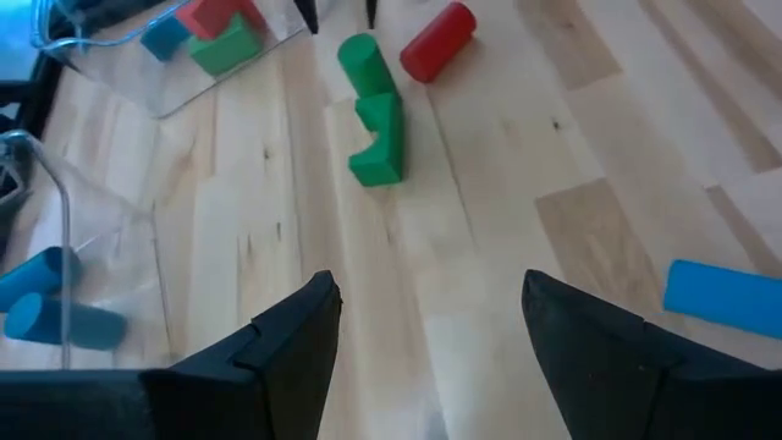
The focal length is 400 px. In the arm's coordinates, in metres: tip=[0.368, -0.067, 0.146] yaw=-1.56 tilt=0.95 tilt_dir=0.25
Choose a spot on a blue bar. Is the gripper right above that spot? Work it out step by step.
Blue bar: pixel (721, 295)
Spot straight below the gripper: (491, 381)
Gap right in the picture ≈ 0.115 m
Gap up in the picture ≈ 0.029 m
Picture right, in the arm's axes = (cos(yaw), sin(yaw)) = (cos(-1.56), sin(-1.56)) = (0.011, -1.000)
Picture up, in the arm's axes = (-sin(yaw), cos(yaw)) = (1.000, 0.011)
Move = gap right * picture right + gap up * picture up = 0.115 * (0.011, -1.000) + 0.029 * (1.000, 0.011) = (0.030, -0.115) m
Target = tip + move = (0.368, -0.067) + (0.030, -0.115) = (0.398, -0.182) m
Distance to move = sqrt(0.030^2 + (-0.115)^2) = 0.119 m
Lined up (within 0.02 m)? 0.119 >= 0.02, so no
